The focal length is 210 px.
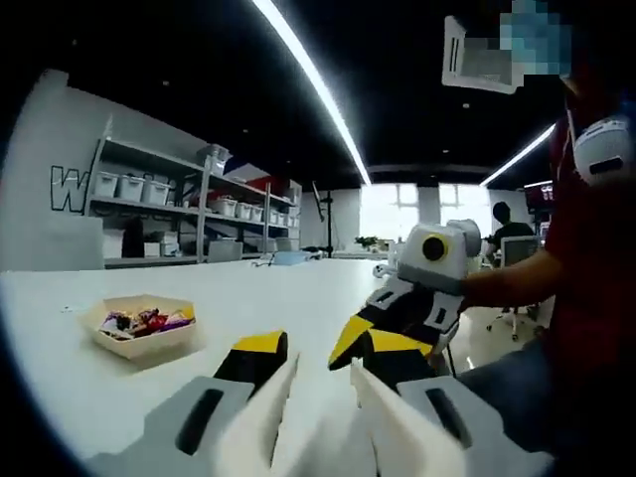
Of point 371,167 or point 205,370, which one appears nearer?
point 205,370

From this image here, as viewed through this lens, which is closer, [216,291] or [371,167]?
[216,291]

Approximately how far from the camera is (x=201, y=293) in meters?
0.477

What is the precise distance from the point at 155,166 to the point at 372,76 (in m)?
2.824

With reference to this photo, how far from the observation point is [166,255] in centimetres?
191.4

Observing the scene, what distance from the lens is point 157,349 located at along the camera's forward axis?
0.514 feet

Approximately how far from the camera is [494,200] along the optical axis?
4.562m

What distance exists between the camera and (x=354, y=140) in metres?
3.237

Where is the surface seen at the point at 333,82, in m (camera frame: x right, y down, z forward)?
(0.137, -2.013, 2.157)

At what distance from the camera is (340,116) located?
2.387 meters

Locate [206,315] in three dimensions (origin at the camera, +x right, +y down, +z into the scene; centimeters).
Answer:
(-21.6, 14.1, 33.0)

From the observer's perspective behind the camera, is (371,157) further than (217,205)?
Yes

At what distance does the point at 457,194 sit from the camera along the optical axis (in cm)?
501.5

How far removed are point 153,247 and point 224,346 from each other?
7.812ft

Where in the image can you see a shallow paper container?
(139, 326)

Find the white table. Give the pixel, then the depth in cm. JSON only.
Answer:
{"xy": [248, 293], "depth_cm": 53.1}

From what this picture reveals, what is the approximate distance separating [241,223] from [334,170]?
2.861 m

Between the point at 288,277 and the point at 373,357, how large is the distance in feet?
2.530

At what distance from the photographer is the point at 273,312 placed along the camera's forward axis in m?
0.389
